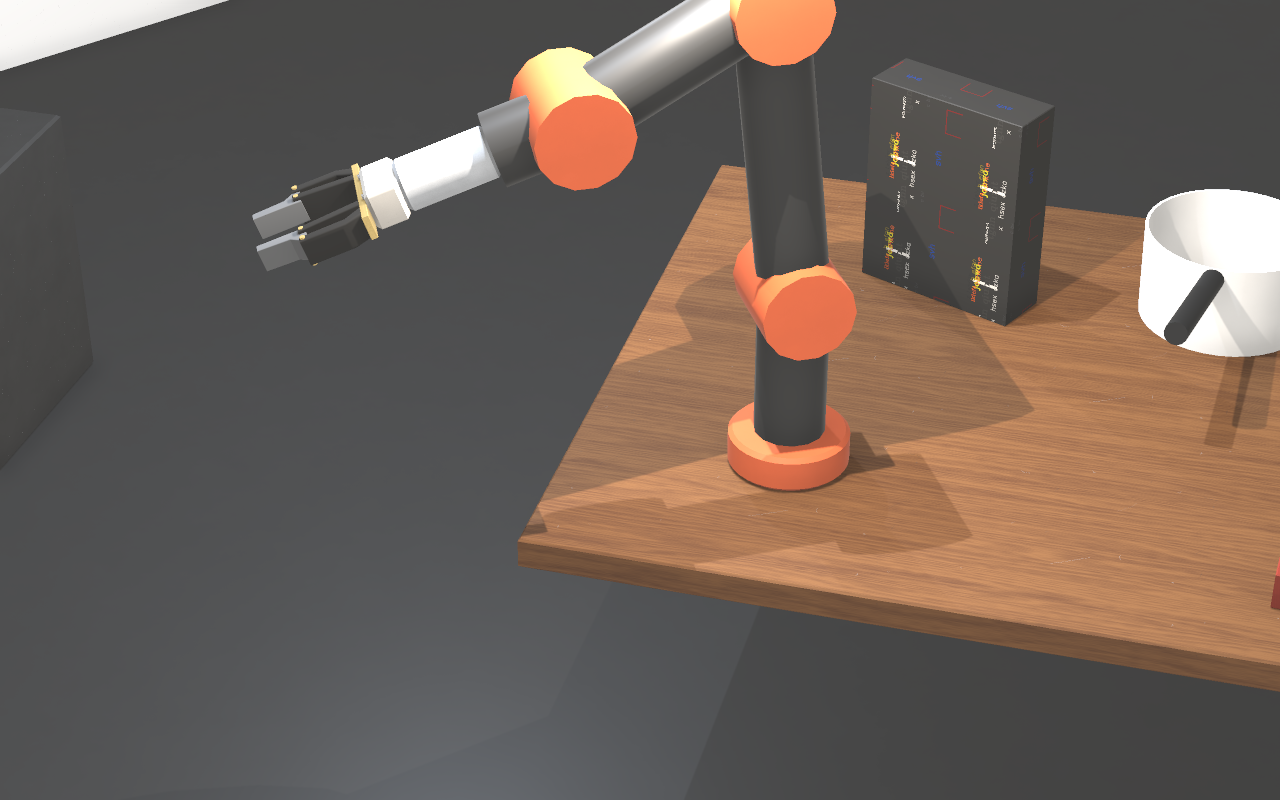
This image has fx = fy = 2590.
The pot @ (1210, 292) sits 8 feet from the camera.
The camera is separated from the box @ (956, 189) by 8 feet.
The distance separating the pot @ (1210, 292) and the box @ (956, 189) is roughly 1 foot.
